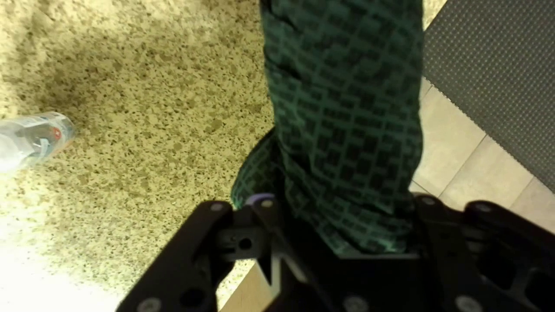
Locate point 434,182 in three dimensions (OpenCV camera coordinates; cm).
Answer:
(66.9, 11.1, 137.3)

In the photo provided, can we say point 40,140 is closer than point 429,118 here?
Yes

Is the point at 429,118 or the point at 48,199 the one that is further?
the point at 429,118

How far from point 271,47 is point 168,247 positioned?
0.077m

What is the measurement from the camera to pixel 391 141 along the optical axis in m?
0.105

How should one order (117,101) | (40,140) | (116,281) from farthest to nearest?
(116,281) → (117,101) → (40,140)

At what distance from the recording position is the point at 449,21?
3.989ft

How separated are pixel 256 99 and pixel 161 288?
0.241m

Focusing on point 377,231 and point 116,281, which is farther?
point 116,281

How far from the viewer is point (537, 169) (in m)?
1.451

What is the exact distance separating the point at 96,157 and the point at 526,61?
63.25 inches

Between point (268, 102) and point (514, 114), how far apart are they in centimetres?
146.2

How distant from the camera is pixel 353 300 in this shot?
0.071 metres

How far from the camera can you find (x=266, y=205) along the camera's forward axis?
0.411ft

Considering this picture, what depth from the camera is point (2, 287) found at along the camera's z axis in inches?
11.90

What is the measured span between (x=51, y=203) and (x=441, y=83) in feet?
4.392

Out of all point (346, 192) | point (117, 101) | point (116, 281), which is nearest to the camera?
point (346, 192)

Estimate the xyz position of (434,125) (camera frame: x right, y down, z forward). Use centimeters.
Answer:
(63.7, -12.8, 130.6)

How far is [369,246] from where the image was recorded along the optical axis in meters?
0.114

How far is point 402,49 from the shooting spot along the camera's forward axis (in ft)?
0.324

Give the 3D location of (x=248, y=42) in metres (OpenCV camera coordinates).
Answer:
(-0.029, -0.106, 0.293)

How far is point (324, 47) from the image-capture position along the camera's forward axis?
0.329ft

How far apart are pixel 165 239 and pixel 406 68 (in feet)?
0.955
